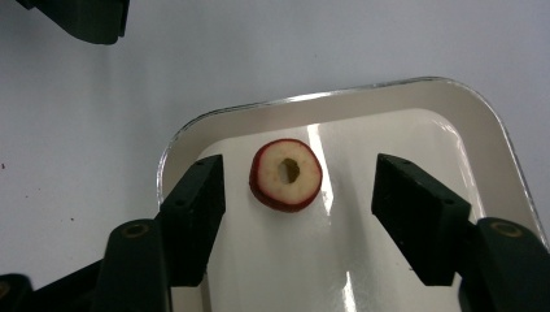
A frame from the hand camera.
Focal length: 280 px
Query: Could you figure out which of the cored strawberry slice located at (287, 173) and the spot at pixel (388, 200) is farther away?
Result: The cored strawberry slice located at (287, 173)
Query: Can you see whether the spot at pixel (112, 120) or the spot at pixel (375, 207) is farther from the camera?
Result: The spot at pixel (112, 120)
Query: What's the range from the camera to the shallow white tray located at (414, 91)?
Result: 13.1 centimetres
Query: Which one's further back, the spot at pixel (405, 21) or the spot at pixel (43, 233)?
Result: The spot at pixel (405, 21)
